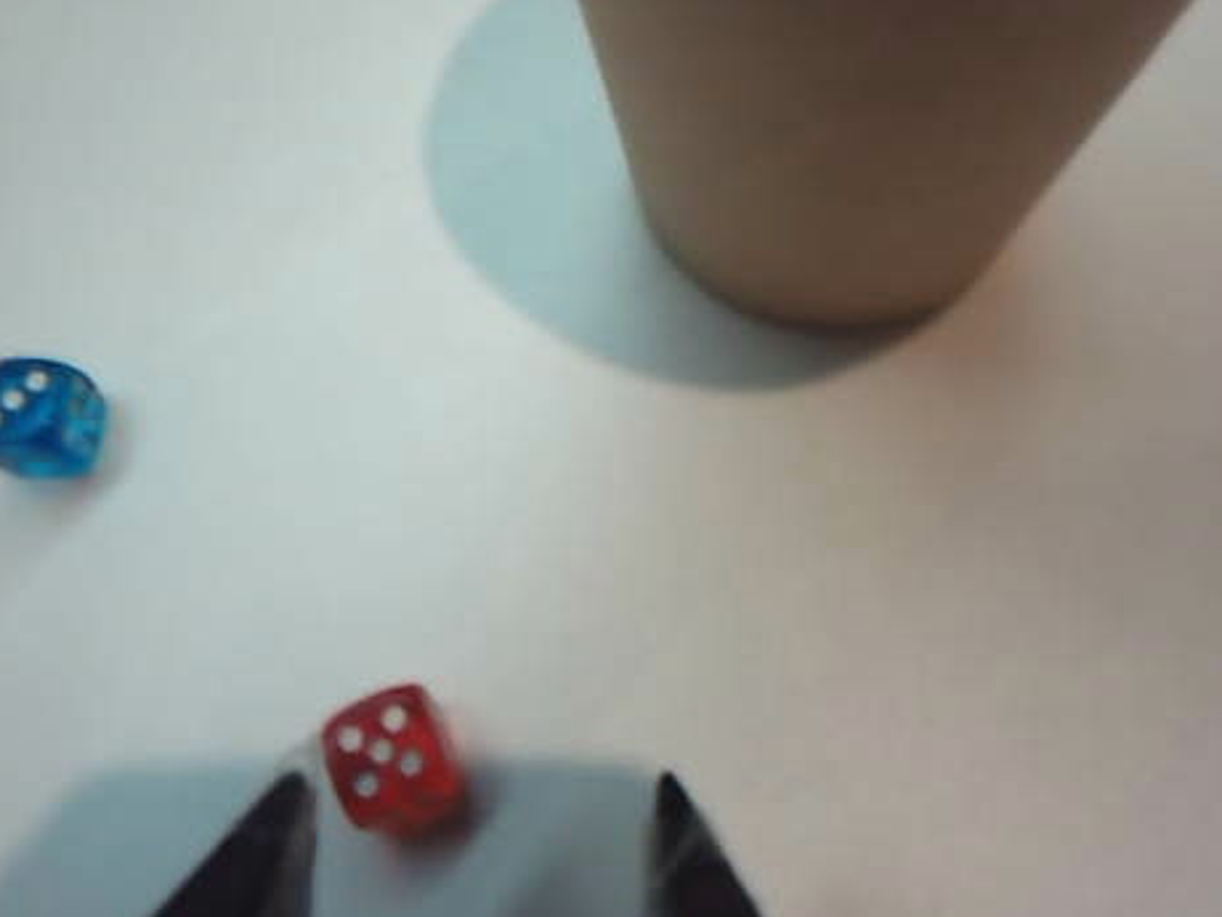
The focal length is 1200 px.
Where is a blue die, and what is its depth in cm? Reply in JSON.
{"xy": [35, 413], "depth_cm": 14.3}
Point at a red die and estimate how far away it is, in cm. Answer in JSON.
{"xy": [391, 758], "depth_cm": 12.6}
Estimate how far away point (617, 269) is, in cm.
16.0
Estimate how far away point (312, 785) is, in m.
0.135
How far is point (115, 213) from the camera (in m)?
0.169
